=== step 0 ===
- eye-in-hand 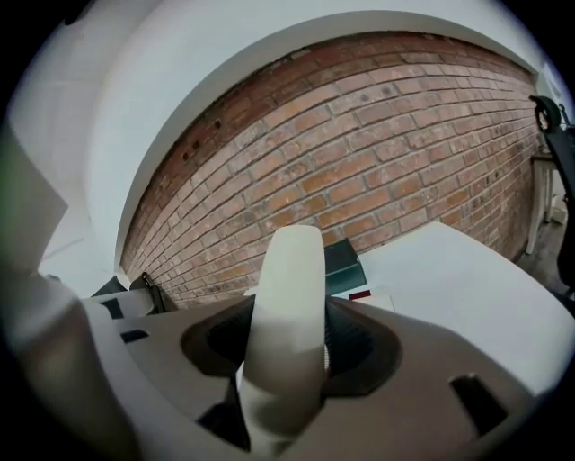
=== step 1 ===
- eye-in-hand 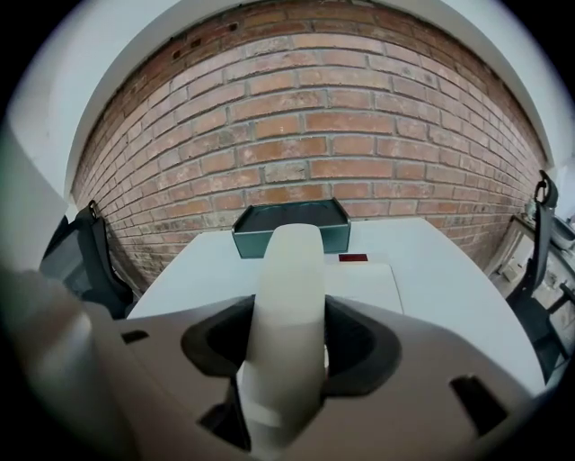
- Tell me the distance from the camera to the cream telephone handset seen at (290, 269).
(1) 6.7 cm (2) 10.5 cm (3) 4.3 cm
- 2
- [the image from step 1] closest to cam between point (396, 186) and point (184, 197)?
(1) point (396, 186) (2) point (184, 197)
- 1
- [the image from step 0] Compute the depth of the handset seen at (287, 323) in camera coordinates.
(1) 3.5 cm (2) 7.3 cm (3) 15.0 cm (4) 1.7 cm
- 2
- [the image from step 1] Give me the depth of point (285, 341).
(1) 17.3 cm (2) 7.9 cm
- 2
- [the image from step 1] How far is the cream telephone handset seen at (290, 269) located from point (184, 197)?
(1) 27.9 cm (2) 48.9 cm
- 2
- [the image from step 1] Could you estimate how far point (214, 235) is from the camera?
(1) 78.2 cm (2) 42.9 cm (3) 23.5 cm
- 2
